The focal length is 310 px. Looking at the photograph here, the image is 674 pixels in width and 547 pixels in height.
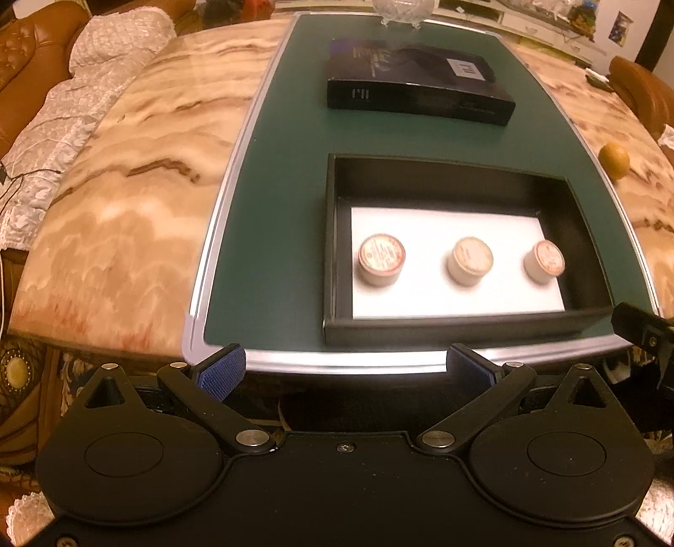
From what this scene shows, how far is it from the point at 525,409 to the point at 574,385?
0.018m

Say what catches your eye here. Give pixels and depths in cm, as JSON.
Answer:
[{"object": "marble table", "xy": [126, 177], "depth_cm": 35.3}, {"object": "dark lid-like flat box", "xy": [416, 90], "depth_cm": 36.3}, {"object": "open black box", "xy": [456, 326], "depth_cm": 20.6}, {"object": "green mat", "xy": [277, 202], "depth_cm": 31.7}]

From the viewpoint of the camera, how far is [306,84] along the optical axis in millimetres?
427

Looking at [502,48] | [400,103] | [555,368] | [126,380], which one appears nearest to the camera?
[126,380]

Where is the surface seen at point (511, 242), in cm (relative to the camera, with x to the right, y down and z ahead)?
(17.8, -3.0, 30.1)

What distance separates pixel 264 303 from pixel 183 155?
0.260 m

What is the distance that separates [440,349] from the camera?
9.72 inches

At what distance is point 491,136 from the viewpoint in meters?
0.386

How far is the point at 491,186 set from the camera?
0.296 meters

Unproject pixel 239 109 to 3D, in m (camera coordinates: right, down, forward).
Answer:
(-0.160, -0.245, 0.414)

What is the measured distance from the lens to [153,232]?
1.019ft

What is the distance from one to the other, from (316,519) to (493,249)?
1.008 ft

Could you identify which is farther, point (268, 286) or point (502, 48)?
point (502, 48)

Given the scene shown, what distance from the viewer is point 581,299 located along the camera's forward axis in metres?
0.252

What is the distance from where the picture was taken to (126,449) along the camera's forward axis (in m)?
0.046

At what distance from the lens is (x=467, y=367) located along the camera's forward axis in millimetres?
113

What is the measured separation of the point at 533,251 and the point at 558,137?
0.994 feet

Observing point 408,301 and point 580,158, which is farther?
point 580,158
